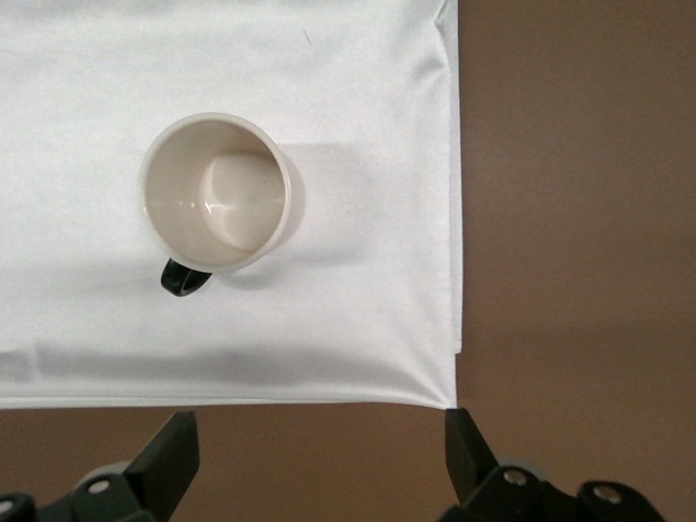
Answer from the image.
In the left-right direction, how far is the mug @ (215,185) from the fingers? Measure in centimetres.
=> Left by 9.5 centimetres
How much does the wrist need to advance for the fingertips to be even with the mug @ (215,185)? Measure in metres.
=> 0.185 metres
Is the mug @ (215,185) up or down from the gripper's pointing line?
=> Up
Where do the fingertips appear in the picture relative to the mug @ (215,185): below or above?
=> Below
